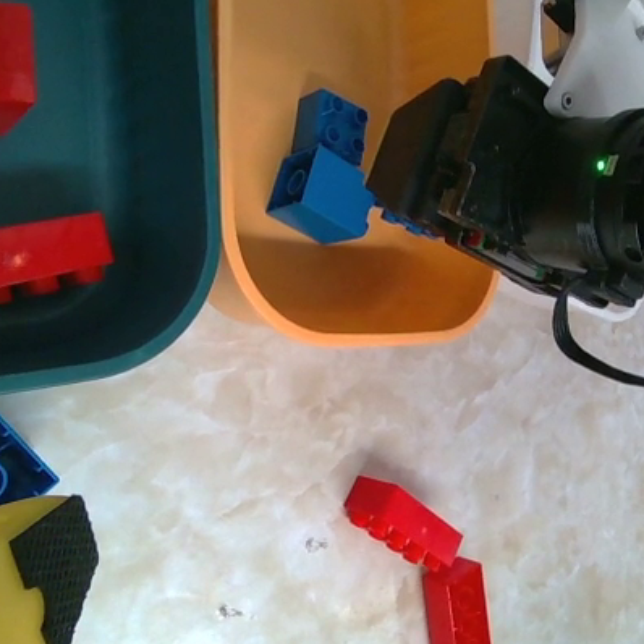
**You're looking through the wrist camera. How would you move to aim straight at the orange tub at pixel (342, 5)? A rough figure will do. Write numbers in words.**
left by twenty-four millimetres, up by sixty-four millimetres

